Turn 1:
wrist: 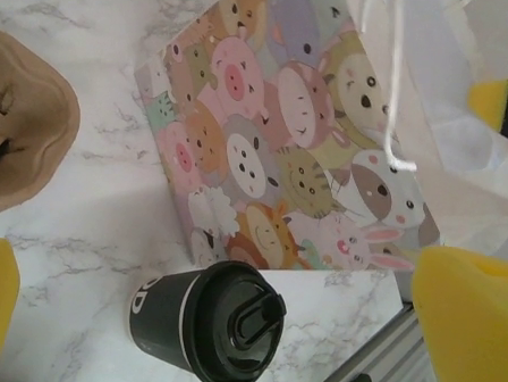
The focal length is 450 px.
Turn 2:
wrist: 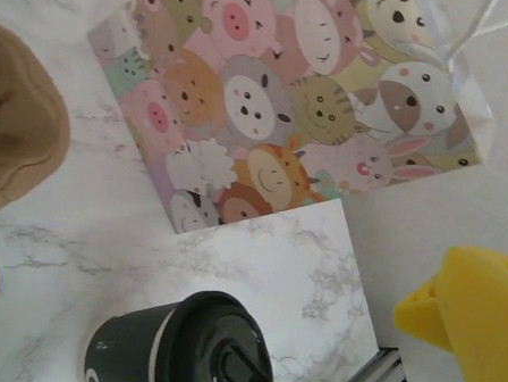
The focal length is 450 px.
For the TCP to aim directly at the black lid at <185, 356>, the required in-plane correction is 17 mm to the left and 160 mm down.
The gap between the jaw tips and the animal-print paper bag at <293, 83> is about 224 mm.
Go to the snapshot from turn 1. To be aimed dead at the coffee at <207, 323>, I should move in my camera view down.
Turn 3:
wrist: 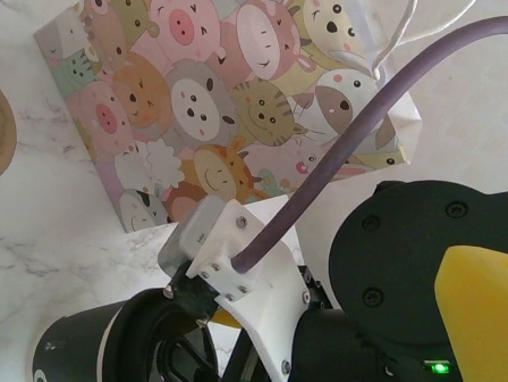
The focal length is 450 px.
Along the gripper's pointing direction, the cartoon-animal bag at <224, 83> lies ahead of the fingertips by 227 mm.
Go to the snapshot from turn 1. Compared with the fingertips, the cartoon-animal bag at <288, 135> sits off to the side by 46 mm to the right.
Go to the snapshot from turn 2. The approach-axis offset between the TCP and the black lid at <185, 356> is 83 mm.
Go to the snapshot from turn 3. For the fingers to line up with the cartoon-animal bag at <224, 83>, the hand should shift 5 mm to the right.
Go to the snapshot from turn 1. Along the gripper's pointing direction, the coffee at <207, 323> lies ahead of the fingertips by 128 mm.
